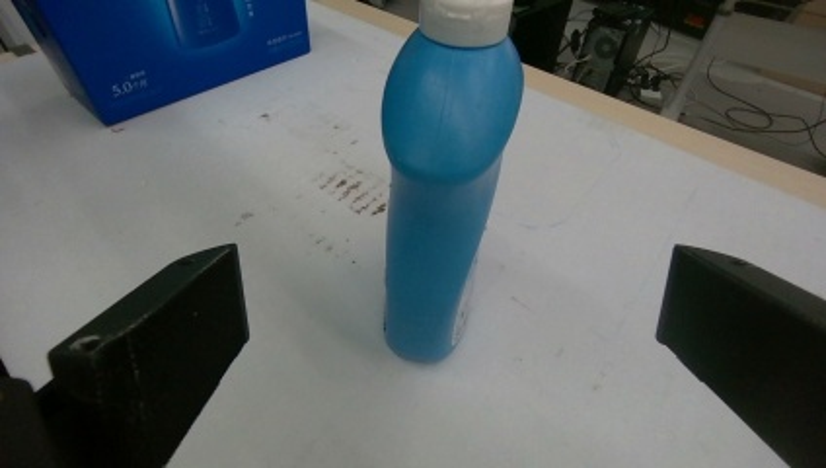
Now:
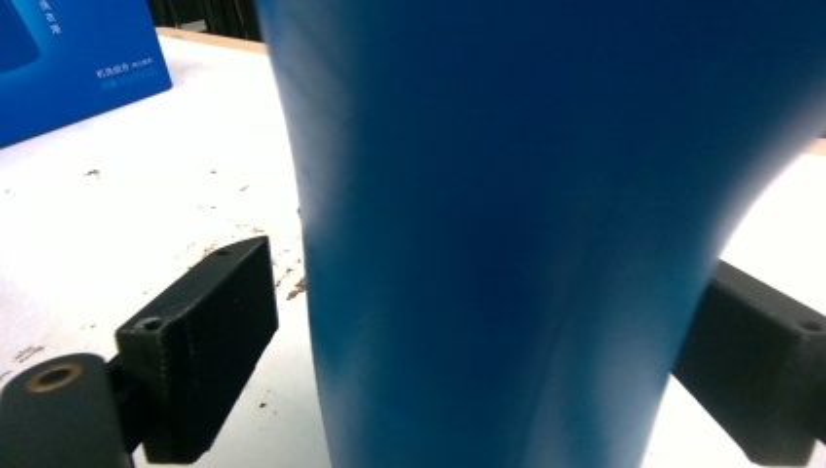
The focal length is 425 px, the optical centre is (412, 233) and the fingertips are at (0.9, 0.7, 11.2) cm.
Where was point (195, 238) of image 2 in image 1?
[324, 170]
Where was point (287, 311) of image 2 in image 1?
[371, 220]
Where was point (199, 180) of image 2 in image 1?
[327, 131]
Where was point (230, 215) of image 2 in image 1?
[344, 159]
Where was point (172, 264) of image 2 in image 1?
[311, 183]
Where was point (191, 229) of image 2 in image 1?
[322, 164]
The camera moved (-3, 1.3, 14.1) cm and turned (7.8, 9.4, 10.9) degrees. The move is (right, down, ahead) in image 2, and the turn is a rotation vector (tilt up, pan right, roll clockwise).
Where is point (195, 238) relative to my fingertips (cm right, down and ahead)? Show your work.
In image 1: (324, 170)
Lens distortion: small
Without the rotation = (324, 170) rotated by (-7.8, -9.4, -10.9) degrees = (244, 252)
Parallax in x = 244 - 195 = 49 px
Pixels from centre = 244 - 412 = -168 px
Depth = (focal length * move right - pixels from centre * move ahead) / parallax = (425 * (-3) - (-168) * 14.1) / 49 = (-1275 - (-2368.8)) / 49 = 1093.8 / 49 = 22.3 cm
Right of the camera = (x - centre x) * depth / focal length = (195 - 412) * 22.3 / 425 = -11.4 cm
Down from the camera = (y - centre y) * depth / focal length = (238 - 233) * 22.3 / 425 = 0.3 cm
From the fingertips = (right, down, depth) - fingertips = (-11.4, 0.3, 22.3) - (0.9, 0.7, 11.2) = (-12.3, -0.4, 11.1) cm
Would closing now pinch that exact spot? no
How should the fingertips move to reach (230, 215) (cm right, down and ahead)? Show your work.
In image 1: (344, 159)
Lens distortion: small
Without the rotation = (344, 159) rotated by (-7.8, -9.4, -10.9) degrees = (264, 237)
Parallax in x = 264 - 230 = 34 px
Pixels from centre = 264 - 412 = -148 px
Depth = (focal length * move right - pixels from centre * move ahead) / parallax = (425 * (-3) - (-148) * 14.1) / 34 = (-1275 - (-2086.8)) / 34 = 811.8 / 34 = 23.9 cm
Right of the camera = (x - centre x) * depth / focal length = (230 - 412) * 23.9 / 425 = -10.2 cm
Down from the camera = (y - centre y) * depth / focal length = (215 - 233) * 23.9 / 425 = -1.0 cm
From the fingertips = (right, down, depth) - fingertips = (-10.2, -1.0, 23.9) - (0.9, 0.7, 11.2) = (-11.1, -1.7, 12.7) cm
Would closing now pinch that exact spot? no
